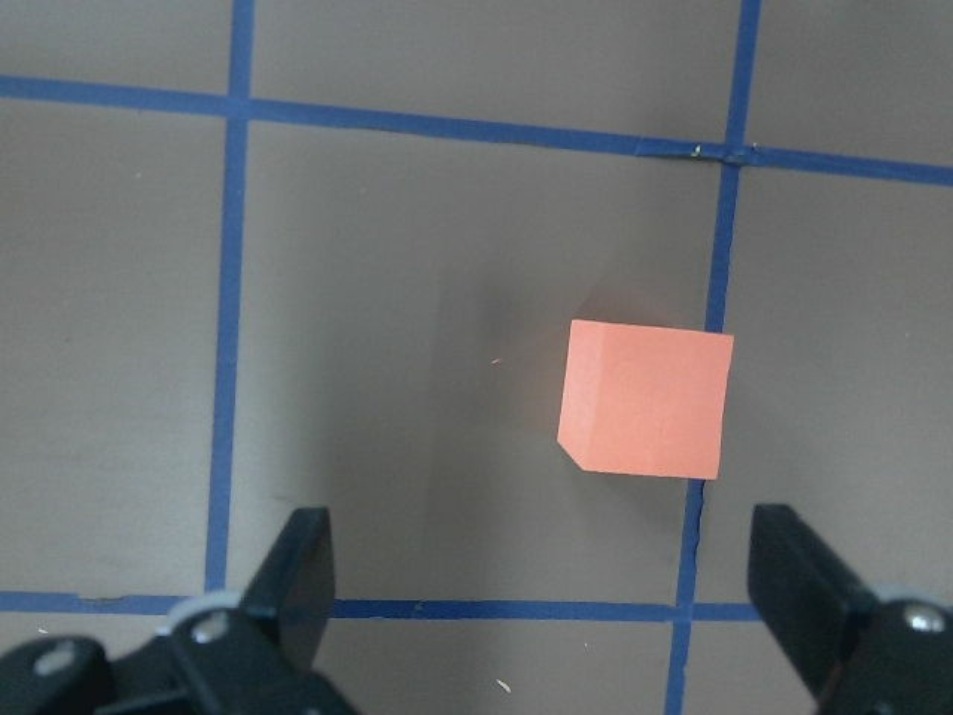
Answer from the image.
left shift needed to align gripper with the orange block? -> No.
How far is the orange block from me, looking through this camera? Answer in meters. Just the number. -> 0.296
